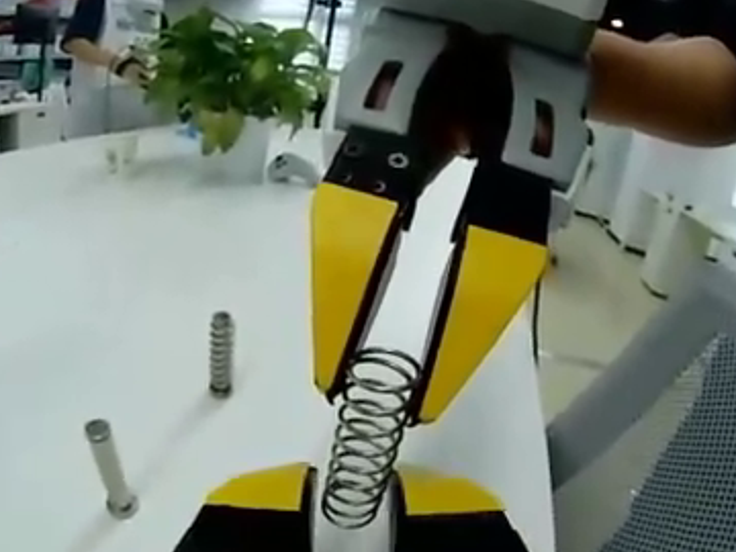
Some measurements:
The point at (626, 148) sits 4.26 m from the camera.
The picture puts the bare silver metal pin located at (107, 465) at a depth of 0.15 m.
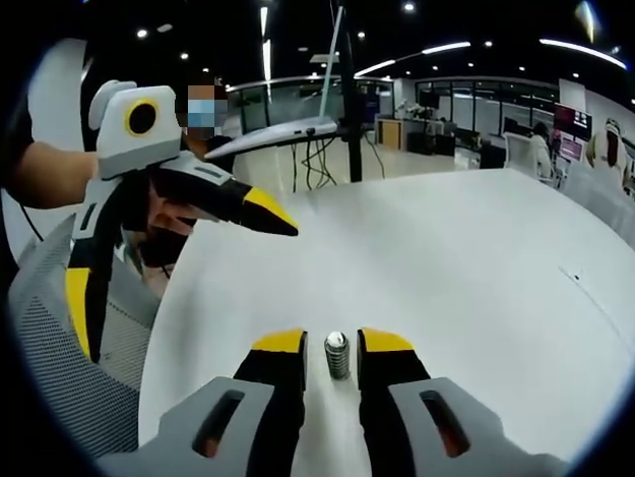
The small grey coiled metal spring located at (337, 354) sits 0.12 m from the camera.
The picture puts the point at (432, 158) at a depth of 4.08 m.
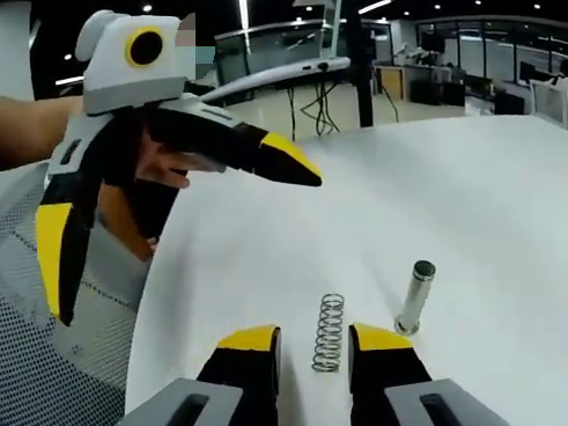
The spring located at (327, 331) sits 0.14 m from the camera.
The picture puts the pin located at (415, 293) at a depth of 0.11 m.
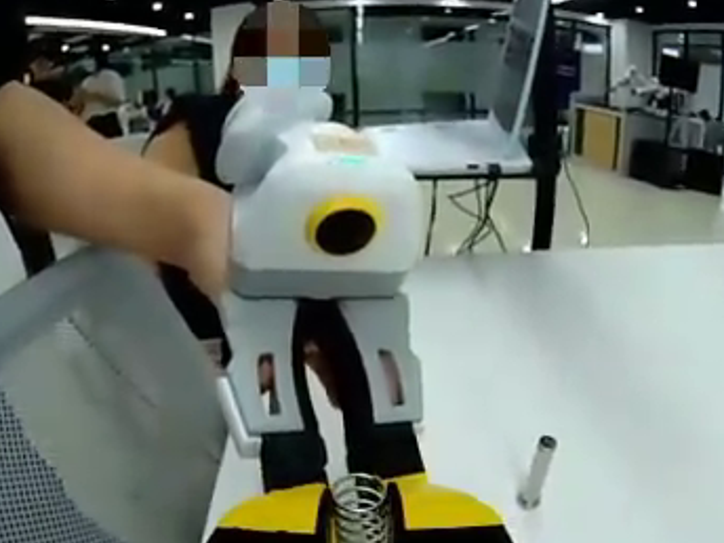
The spring located at (365, 537) sits 0.11 m from the camera.
The picture puts the point at (657, 106) at a depth of 4.25 m.
